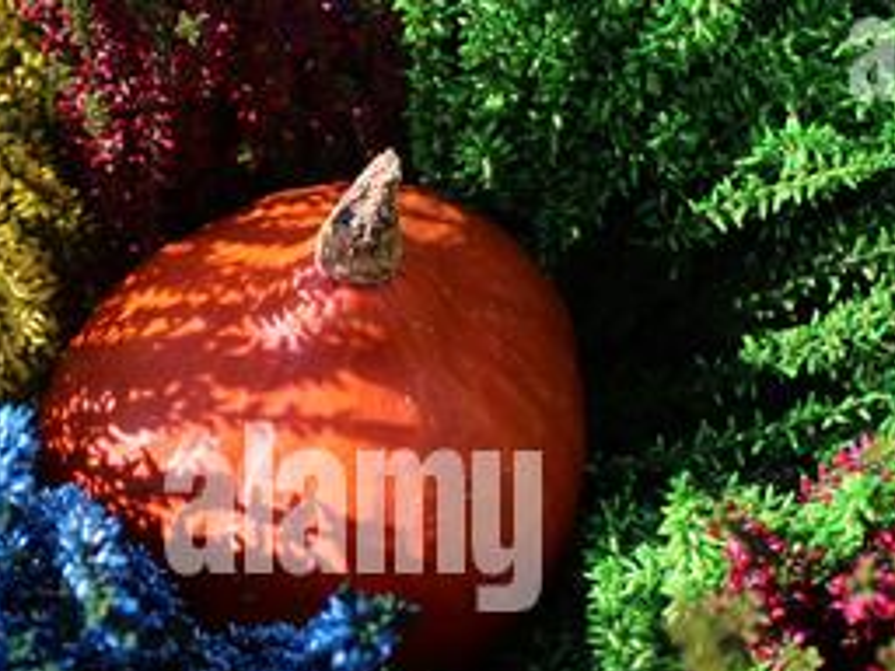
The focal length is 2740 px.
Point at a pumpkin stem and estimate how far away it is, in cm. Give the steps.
Position in the image: (365, 228)
Edge pixels: (347, 281), (389, 152)
Size in pixels = √((389 - 347)² + (281 - 152)²) = 136 px
Physical size ≈ 4.2 cm
Distance = focal length · physical size / size in pixels = 2740 · 4.2 / 136 = 84.6 cm
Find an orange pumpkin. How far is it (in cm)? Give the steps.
Position in the image: (330, 400)
Edge pixels: (64, 365), (582, 456)
Size in pixels = √((582 - 64)² + (456 - 365)²) = 526 px
Physical size ≈ 16.5 cm
Distance = focal length · physical size / size in pixels = 2740 · 16.5 / 526 = 86.0 cm
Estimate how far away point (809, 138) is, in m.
0.861
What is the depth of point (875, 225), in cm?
89.9
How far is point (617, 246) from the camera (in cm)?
94.7
